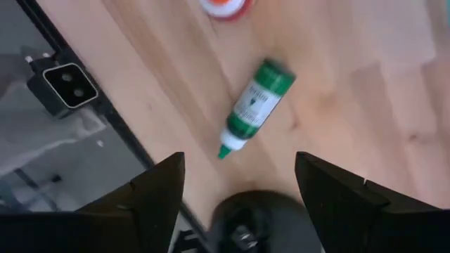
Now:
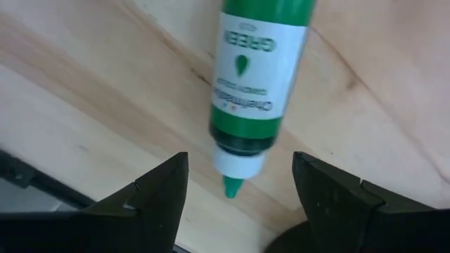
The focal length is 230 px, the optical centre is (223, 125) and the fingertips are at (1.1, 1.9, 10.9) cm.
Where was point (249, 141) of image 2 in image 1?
[241, 132]
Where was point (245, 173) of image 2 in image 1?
[233, 147]
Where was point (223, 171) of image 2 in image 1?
[223, 142]
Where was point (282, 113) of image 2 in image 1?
[260, 125]
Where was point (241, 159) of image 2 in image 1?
[234, 139]
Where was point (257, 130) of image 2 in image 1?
[247, 129]
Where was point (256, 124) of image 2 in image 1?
[248, 126]
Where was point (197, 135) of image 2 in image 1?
[214, 121]
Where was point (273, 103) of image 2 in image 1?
[258, 120]
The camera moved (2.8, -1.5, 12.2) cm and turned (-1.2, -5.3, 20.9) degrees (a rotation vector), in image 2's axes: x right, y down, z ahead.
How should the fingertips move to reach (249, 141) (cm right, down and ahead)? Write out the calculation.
In image 1: (241, 132)
Lens distortion: small
Corrected for the turn = (241, 132) rotated by (1.2, 5.3, -20.9) degrees = (263, 117)
Parallax in y = 117 − 141 = -24 px
Pixels from centre = 117 − 125 = -8 px
Depth = (focal length × move down − pixels from centre × move ahead) ÷ parallax = (230 × (-1.5) − (-8) × 12.2) ÷ (-24) = (-345 − (-97.6)) ÷ (-24) = -247.4 ÷ (-24) = 10.3 cm
Right of the camera = (x − centre x) × depth ÷ focal length = (249 − 223) × 10.3 ÷ 230 = 1.2 cm
Down from the camera = (y − centre y) × depth ÷ focal length = (141 − 125) × 10.3 ÷ 230 = 0.7 cm
Offset = (right, down, depth) − fingertips = (1.2, 0.7, 10.3) − (1.1, 1.9, 10.9) = (0.1, -1.2, -0.6) cm
Would closing now pinch that exact spot? maybe
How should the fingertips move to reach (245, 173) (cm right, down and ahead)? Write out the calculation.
In image 1: (233, 147)
Lens distortion: small
Corrected for the turn = (233, 147) rotated by (1.2, 5.3, -20.9) degrees = (260, 134)
Parallax in y = 134 − 173 = -39 px
Pixels from centre = 134 − 125 = 9 px
Depth = (focal length × move down − pixels from centre × move ahead) ÷ parallax = (230 × (-1.5) − 9 × 12.2) ÷ (-39) = (-345 − 109.8) ÷ (-39) = -454.8 ÷ (-39) = 11.7 cm
Right of the camera = (x − centre x) × depth ÷ focal length = (245 − 223) × 11.7 ÷ 230 = 1.1 cm
Down from the camera = (y − centre y) × depth ÷ focal length = (173 − 125) × 11.7 ÷ 230 = 2.4 cm
Offset = (right, down, depth) − fingertips = (1.1, 2.4, 11.7) − (1.1, 1.9, 10.9) = (0.0, 0.5, 0.8) cm
Would closing now pinch that exact spot? maybe
